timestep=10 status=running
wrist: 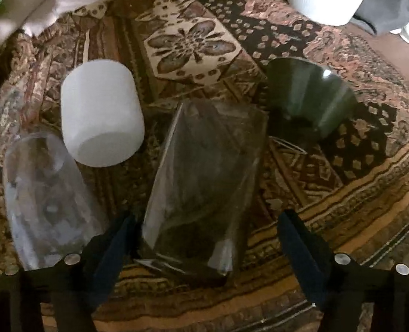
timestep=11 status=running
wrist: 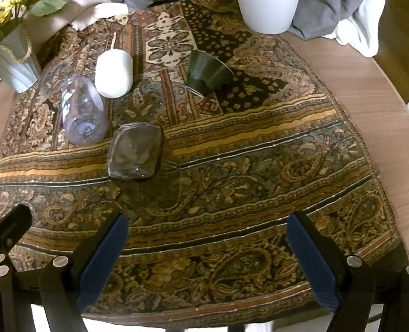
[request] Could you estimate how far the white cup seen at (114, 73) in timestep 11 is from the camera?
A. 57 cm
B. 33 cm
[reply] B
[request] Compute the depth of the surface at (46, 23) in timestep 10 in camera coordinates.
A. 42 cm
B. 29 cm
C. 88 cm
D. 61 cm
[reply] B
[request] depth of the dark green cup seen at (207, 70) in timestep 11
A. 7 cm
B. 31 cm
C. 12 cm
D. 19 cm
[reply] B
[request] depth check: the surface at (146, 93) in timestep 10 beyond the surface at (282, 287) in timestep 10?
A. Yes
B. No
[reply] A
